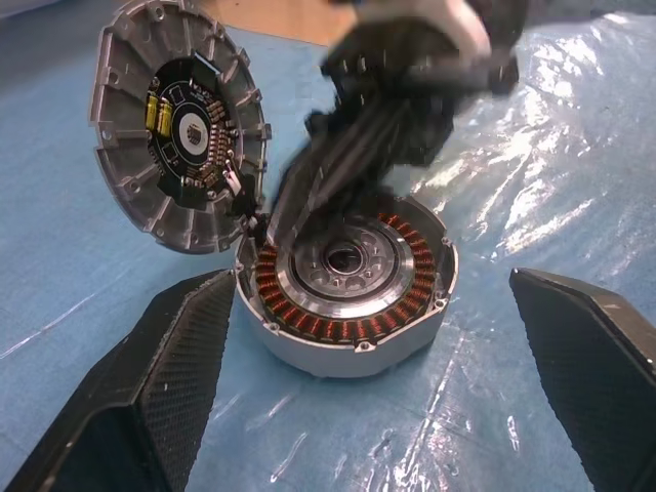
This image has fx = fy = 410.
Answer this for the image: the spot at pixel 370,342 closer to the camera than the spot at pixel 431,217? Yes or no? Yes
Camera-wise, the spot at pixel 364,302 or the spot at pixel 405,216, which is closer? The spot at pixel 364,302
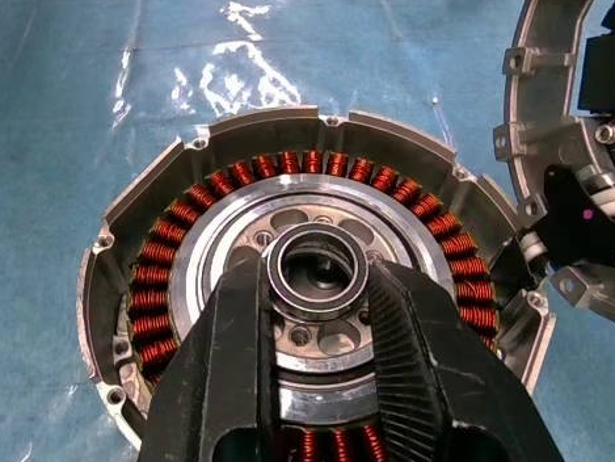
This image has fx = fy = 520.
Answer this for the image: the spot at pixel 80,19 closer to the camera than the spot at pixel 426,408? Yes or no? No
Camera-wise, the spot at pixel 472,376 or the spot at pixel 396,192, which is closer? The spot at pixel 472,376
